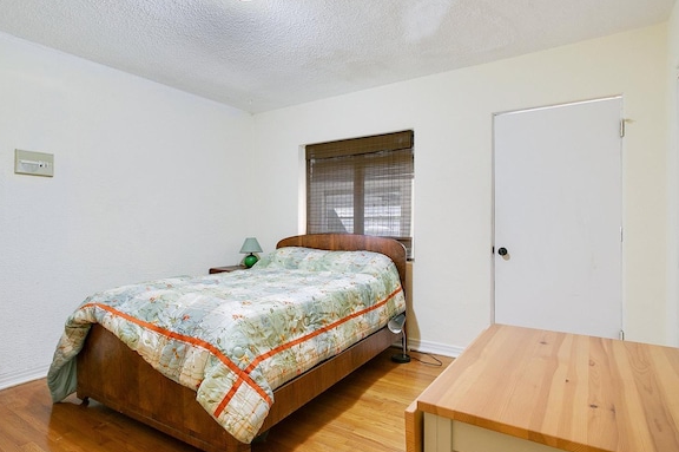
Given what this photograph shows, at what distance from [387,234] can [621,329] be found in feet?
6.29

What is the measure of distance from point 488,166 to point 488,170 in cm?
3

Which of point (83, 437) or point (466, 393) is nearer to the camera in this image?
point (466, 393)

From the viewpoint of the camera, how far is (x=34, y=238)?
2678 millimetres

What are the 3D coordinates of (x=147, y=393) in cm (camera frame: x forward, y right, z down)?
(185, -96, 84)

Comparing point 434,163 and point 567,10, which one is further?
point 434,163

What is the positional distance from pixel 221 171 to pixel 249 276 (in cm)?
159

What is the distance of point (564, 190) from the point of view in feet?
8.74

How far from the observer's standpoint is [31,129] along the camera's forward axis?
2671mm

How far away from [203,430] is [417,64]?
2.87 meters

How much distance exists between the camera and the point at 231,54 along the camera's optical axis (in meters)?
2.82

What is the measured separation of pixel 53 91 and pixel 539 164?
3.68m

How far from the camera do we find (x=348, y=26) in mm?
2415

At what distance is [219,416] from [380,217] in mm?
2409

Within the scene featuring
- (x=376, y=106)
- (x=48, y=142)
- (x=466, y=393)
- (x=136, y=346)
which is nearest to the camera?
(x=466, y=393)

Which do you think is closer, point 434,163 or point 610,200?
point 610,200

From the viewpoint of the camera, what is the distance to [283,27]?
242 centimetres

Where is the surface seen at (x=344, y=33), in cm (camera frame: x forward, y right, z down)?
(251, 4, -130)

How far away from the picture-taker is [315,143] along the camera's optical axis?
3.91 m

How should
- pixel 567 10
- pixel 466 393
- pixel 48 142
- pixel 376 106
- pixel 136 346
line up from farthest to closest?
pixel 376 106, pixel 48 142, pixel 567 10, pixel 136 346, pixel 466 393

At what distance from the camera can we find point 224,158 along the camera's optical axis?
4.05m

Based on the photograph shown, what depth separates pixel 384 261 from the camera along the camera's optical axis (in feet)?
10.1

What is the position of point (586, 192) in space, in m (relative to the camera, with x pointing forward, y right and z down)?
(2.59, 1.76, -0.23)
